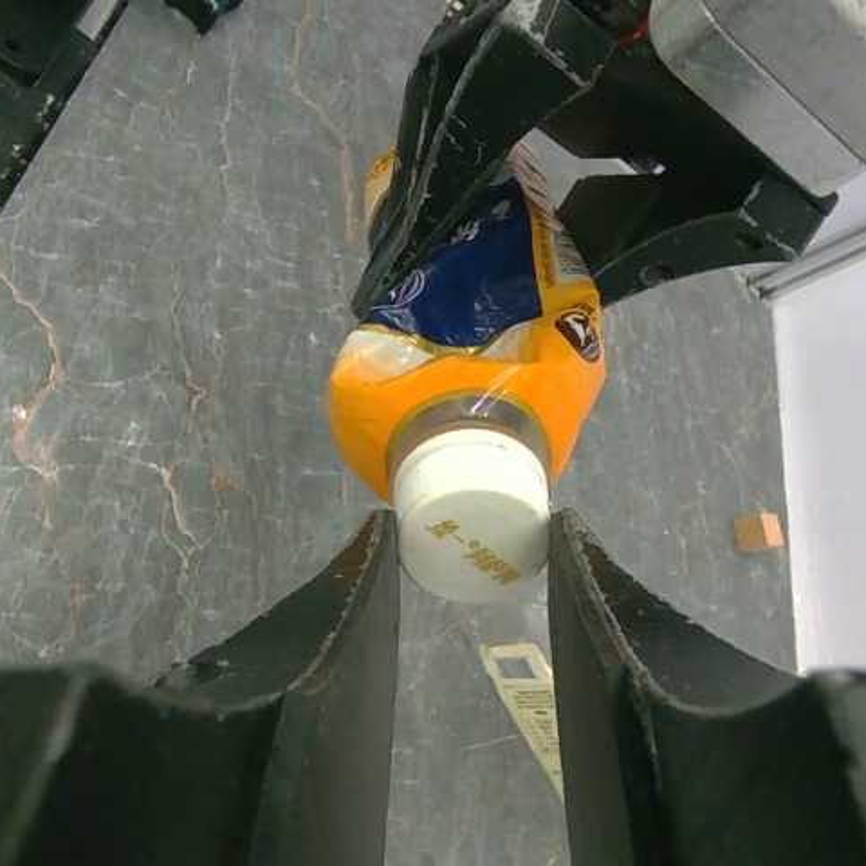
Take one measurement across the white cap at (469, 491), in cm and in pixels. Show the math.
True size: about 3.4 cm
Opposite edges: (462, 429), (482, 603)
Size in pixels = sqrt((482 - 462)^2 + (603 - 429)^2) = 175 px
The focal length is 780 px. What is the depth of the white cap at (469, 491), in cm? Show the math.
Depth = focal length * true size / size in pixels = 780 * 3.4 / 175 = 15.2 cm
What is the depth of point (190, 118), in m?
0.433
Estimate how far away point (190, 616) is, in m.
0.352
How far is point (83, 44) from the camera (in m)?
0.399
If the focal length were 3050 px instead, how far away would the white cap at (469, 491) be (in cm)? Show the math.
Depth = focal length * true size / size in pixels = 3050 * 3.4 / 175 = 59.3 cm
